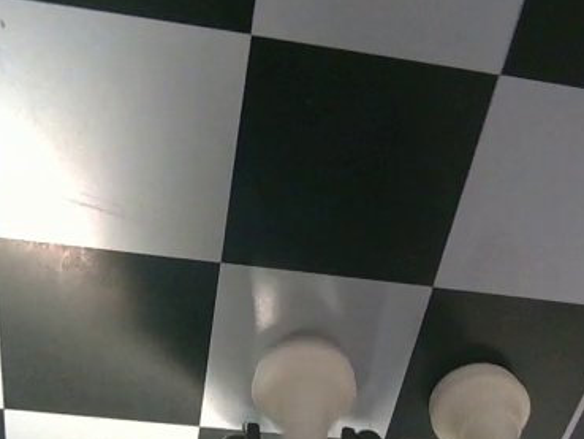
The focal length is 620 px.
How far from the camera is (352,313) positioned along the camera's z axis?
0.305 ft

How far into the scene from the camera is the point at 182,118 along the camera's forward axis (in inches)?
3.09

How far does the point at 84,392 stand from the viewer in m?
0.096

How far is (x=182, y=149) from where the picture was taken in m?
0.080

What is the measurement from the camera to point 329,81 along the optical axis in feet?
0.255

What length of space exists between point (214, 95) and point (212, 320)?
34 millimetres

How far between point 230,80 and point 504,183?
0.129 feet

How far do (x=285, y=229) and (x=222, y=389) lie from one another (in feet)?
0.098

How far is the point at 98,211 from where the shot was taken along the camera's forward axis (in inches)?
3.27

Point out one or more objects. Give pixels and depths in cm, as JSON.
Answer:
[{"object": "cream-white pawn", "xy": [306, 385], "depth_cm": 9.0}]

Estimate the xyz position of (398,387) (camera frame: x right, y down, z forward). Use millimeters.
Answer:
(17, 27, 100)

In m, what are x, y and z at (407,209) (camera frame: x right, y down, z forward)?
(0.016, -0.001, 0.086)

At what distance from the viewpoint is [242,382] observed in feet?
0.319

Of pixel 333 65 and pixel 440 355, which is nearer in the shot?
pixel 333 65

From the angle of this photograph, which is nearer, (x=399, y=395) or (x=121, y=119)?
(x=121, y=119)

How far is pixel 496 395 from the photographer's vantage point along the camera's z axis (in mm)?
96
